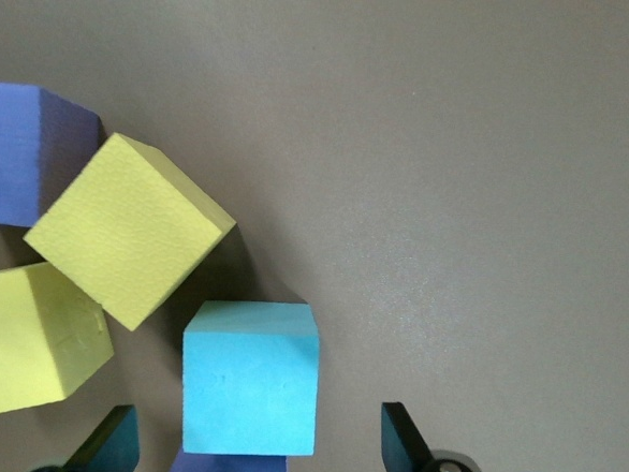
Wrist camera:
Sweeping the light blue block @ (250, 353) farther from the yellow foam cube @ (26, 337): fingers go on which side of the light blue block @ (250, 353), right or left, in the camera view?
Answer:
Left
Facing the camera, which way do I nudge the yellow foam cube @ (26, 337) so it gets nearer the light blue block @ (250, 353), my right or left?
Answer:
Left
